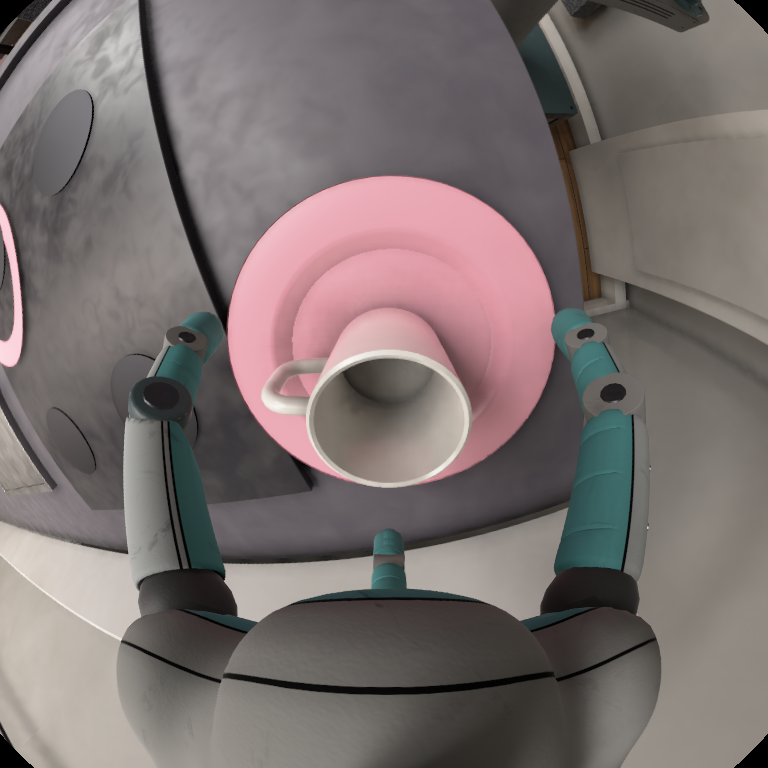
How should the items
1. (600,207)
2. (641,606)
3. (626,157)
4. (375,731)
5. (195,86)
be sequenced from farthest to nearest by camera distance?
(600,207), (626,157), (641,606), (195,86), (375,731)

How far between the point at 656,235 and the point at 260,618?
1202 mm

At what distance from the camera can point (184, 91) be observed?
0.451ft

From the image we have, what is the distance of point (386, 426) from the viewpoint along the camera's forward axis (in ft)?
0.741

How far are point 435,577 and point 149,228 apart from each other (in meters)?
0.432

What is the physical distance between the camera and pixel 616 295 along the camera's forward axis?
97.0 centimetres

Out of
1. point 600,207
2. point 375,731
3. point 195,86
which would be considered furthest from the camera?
point 600,207

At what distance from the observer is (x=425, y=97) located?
0.508 feet

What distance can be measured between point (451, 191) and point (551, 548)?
1.141ft

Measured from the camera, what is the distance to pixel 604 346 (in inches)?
3.90

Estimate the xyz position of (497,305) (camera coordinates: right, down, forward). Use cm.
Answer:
(8.4, -5.8, 21.6)

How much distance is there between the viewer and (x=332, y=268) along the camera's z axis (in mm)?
211

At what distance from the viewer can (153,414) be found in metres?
0.073

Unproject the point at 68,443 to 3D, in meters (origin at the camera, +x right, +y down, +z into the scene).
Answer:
(-0.467, 0.088, 0.288)

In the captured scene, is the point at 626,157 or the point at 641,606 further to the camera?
the point at 626,157

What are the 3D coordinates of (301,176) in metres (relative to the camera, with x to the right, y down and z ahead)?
(-0.059, -0.148, 0.184)

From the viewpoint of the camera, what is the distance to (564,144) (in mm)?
800

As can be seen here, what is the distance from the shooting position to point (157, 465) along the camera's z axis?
0.203 feet

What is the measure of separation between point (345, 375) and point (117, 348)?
235mm

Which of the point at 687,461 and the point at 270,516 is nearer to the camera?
the point at 270,516

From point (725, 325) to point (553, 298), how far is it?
891mm

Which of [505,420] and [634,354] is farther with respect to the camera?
[634,354]

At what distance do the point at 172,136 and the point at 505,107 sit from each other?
0.863 feet
